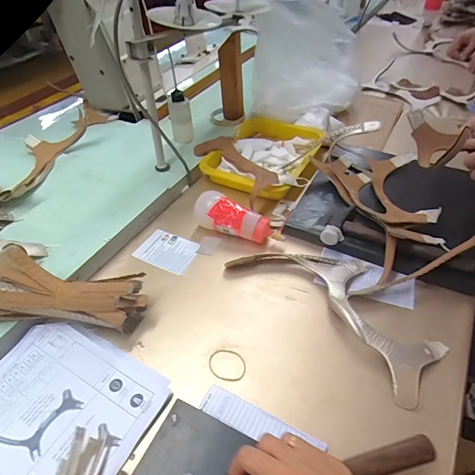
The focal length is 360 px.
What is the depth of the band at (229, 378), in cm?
46.7
